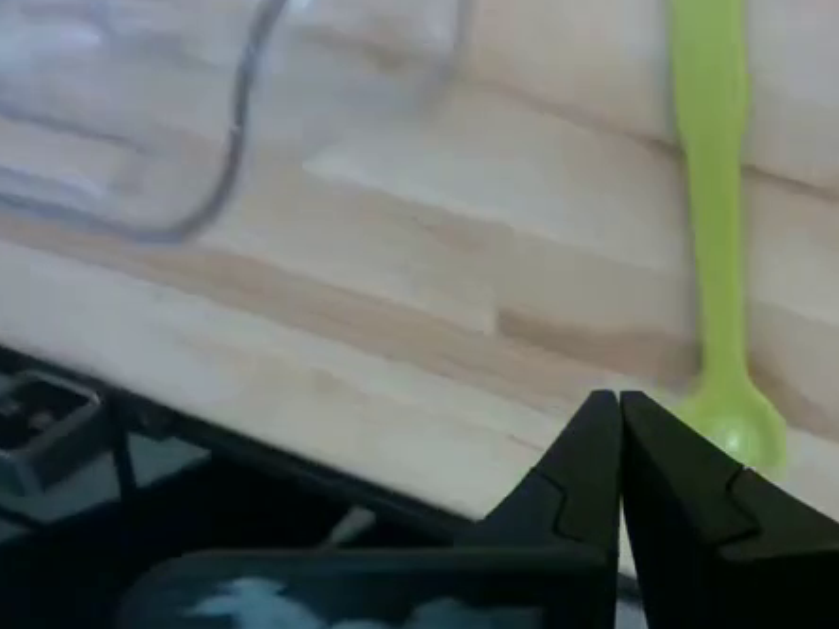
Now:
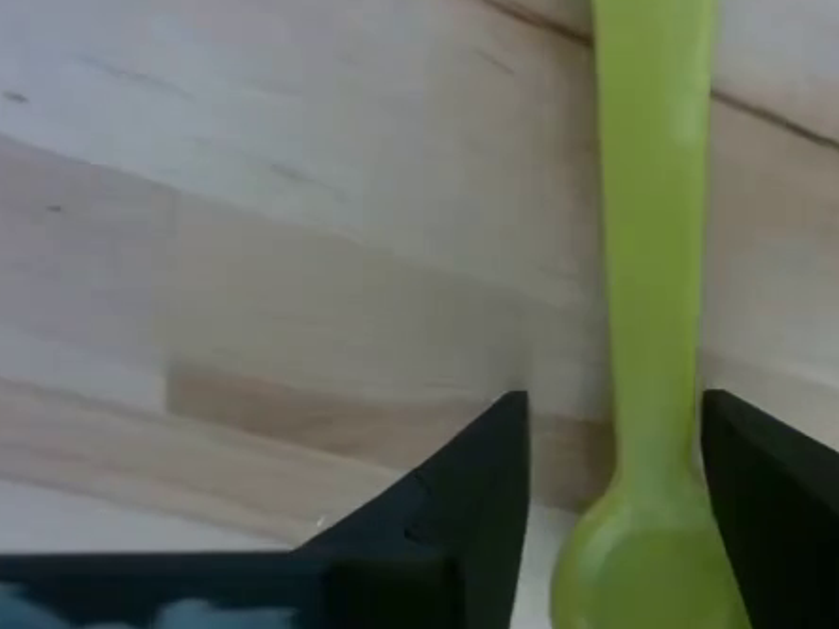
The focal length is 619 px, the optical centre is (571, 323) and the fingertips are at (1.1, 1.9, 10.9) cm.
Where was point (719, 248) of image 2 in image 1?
[764, 246]
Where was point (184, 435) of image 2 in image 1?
[504, 347]
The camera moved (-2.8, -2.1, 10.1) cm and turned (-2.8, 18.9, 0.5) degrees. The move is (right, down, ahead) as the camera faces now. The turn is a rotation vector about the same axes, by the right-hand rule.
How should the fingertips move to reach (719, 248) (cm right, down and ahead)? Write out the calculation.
Match in image 1: (764, 246)
Lens distortion: small
Without the rotation = (764, 246) rotated by (2.8, -18.9, -0.5) degrees = (554, 218)
Shift in x = 554 - 719 = -165 px
Pixels from centre = 554 - 571 = -17 px
Depth = (focal length * move right - pixels from centre * move ahead) / shift = (619 * (-2.8) - (-17) * 10.1) / (-165) = (-1733.2 - (-171.7)) / (-165) = -1561.5 / (-165) = 9.5 cm
Right of the camera = (x - centre x) * depth / focal length = (719 - 571) * 9.5 / 619 = 2.3 cm
Down from the camera = (y - centre y) * depth / focal length = (248 - 323) * 9.5 / 619 = -1.2 cm
From the fingertips = (right, down, depth) - fingertips = (2.3, -1.2, 9.5) - (1.1, 1.9, 10.9) = (1.2, -3.1, -1.4) cm
Between the fingers? no
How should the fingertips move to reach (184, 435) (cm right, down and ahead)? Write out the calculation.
Match in image 1: (504, 347)
Lens distortion: small
Without the rotation = (504, 347) rotated by (2.8, -18.9, -0.5) degrees = (282, 319)
Shift in y = 319 - 435 = -116 px
Pixels from centre = 319 - 323 = -4 px
Depth = (focal length * move down - pixels from centre * move ahead) / shift = (619 * (-2.1) - (-4) * 10.1) / (-116) = (-1299.9 - (-40.4)) / (-116) = -1259.5 / (-116) = 10.9 cm
Right of the camera = (x - centre x) * depth / focal length = (184 - 571) * 10.9 / 619 = -6.8 cm
Down from the camera = (y - centre y) * depth / focal length = (435 - 323) * 10.9 / 619 = 2.0 cm
From the fingertips = (right, down, depth) - fingertips = (-6.8, 2.0, 10.9) - (1.1, 1.9, 10.9) = (-7.9, 0.1, 0.0) cm
Between the fingers? no
